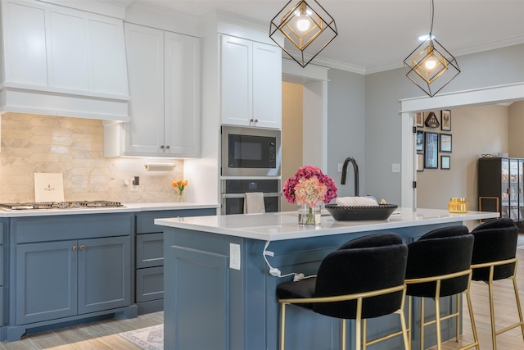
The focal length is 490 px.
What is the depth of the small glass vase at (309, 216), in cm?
257.4
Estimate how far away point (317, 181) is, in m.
2.564
